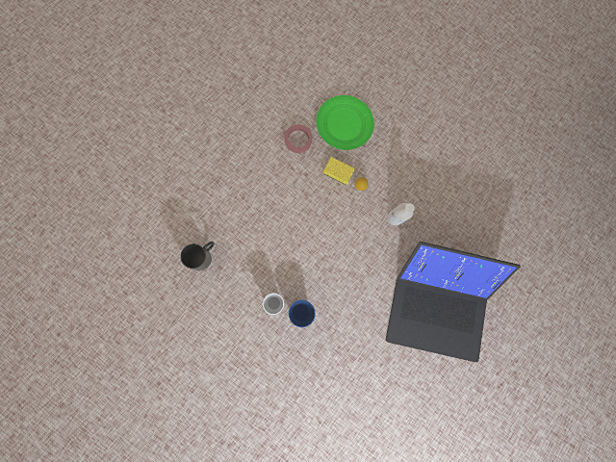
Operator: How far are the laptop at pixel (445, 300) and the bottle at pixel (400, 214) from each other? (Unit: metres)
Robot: approximately 0.36 m
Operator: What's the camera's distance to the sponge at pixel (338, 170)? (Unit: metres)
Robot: approximately 1.38 m
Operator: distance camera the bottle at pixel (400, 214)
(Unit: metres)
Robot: approximately 1.27 m
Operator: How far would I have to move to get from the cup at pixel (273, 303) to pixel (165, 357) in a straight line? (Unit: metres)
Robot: approximately 0.40 m
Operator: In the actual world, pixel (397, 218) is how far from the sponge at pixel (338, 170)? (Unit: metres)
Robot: approximately 0.28 m
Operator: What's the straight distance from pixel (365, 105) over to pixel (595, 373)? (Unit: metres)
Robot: approximately 1.28 m
